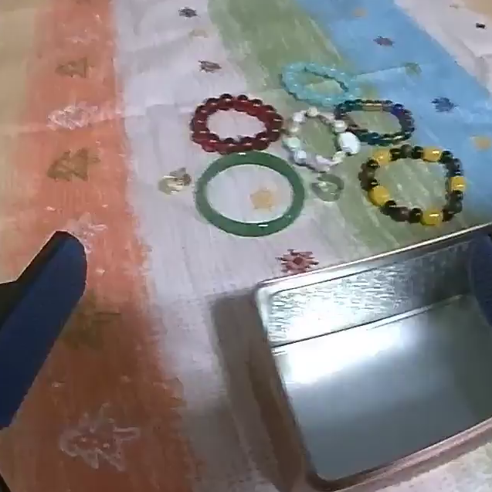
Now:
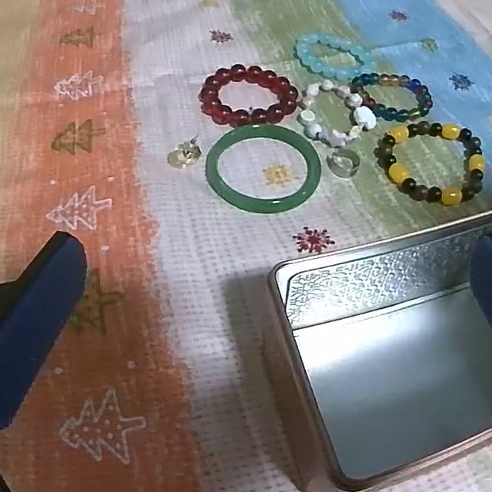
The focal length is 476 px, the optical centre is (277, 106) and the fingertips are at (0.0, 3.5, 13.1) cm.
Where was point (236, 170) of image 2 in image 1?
[224, 196]
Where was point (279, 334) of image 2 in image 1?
[262, 350]
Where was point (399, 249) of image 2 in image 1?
[376, 270]
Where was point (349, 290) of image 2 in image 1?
[329, 308]
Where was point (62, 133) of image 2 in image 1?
[58, 161]
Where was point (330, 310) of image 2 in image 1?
[311, 327]
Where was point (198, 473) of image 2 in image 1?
[191, 480]
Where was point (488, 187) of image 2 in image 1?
[469, 206]
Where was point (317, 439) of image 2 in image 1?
[297, 447]
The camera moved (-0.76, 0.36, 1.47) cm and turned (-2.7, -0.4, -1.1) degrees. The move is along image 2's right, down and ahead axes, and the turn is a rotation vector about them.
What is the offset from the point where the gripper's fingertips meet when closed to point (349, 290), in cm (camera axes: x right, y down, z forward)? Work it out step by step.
Same point in image 1: (329, 308)
Lens distortion: noticeable, but triangulation still works here
Without the rotation = (329, 308) rotated by (2.7, 0.4, 1.1) degrees = (328, 283)
Shift in x = 328 − 349 = -21 px
Pixels from centre = 328 − 277 = 51 px
Depth = (focal length × move right − pixels from centre × move ahead) / shift = (476 × (-0.76) − 51 × 1.47) / (-21) = (-361.76 − 74.97) / (-21) = -436.73 / (-21) = 20.8 cm
Right of the camera ≈ 3.4 cm
Down from the camera ≈ 8.6 cm
From the fingertips = (right, down, depth) − fingertips = (3.4, 8.6, 20.8) − (0.0, 3.5, 13.1) = (3.4, 5.1, 7.7) cm
Is that point where the fingertips would close? no
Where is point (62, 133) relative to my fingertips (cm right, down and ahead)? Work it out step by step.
Same point in image 1: (58, 161)
Lens distortion: too large to triangulate
Depth ≈ 32.3 cm
Right of the camera ≈ -15.8 cm
Down from the camera ≈ 1.9 cm
From the fingertips = (right, down, depth) − fingertips = (-15.8, 1.9, 32.3) − (0.0, 3.5, 13.1) = (-15.8, -1.6, 19.2) cm
Is that point where the fingertips would close? no
